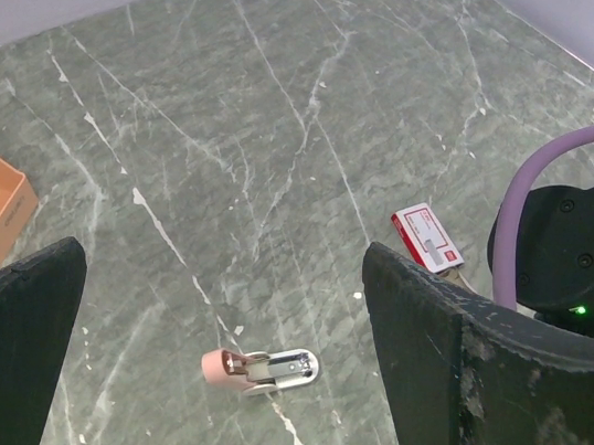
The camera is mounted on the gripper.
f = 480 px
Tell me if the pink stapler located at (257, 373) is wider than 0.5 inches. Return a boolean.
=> true
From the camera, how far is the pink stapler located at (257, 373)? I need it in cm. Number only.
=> 36.8
